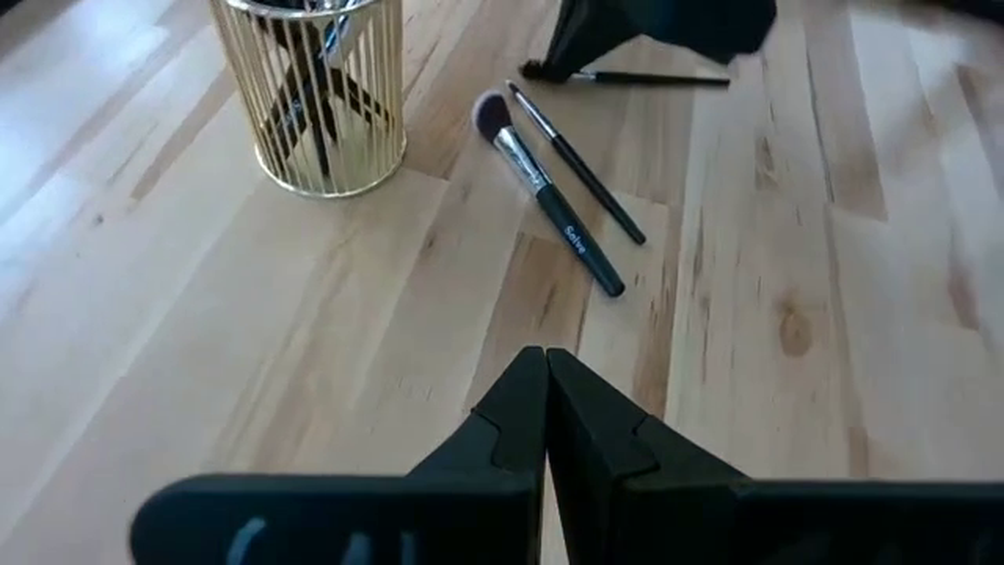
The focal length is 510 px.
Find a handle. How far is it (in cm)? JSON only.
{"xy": [556, 206], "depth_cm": 26.9}
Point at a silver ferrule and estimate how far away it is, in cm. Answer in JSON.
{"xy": [510, 143], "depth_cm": 28.7}
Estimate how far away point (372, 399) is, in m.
0.21
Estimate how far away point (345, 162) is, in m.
0.25
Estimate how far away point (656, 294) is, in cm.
26.1
